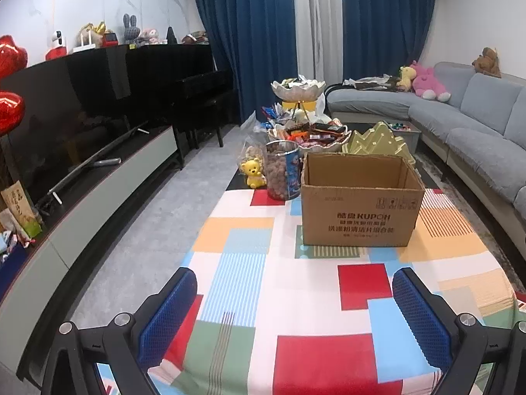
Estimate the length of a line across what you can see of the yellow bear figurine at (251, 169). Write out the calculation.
Actual size: about 8.6 cm
Edges: (248, 160), (258, 187)
Size in the image = sqrt((258 - 248)^2 + (187 - 160)^2) = 29 px
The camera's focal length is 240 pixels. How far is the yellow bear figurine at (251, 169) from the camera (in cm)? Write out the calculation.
Distance from the camera = focal length * actual size / size in the image = 240 * 8.6 / 29 = 71.2 cm
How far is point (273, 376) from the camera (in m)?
0.28
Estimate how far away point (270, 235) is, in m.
0.54
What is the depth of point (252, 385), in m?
0.27
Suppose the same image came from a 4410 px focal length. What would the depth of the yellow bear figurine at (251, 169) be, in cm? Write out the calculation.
Distance from the camera = focal length * actual size / size in the image = 4410 * 8.6 / 29 = 1307.8 cm
